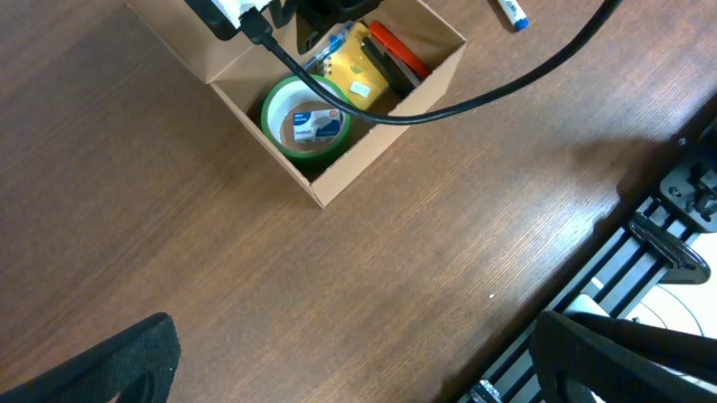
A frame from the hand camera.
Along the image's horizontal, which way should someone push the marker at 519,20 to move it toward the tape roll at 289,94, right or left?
Left
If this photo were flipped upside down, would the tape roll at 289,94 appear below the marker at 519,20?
No
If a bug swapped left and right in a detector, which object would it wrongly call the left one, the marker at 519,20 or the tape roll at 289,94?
The marker
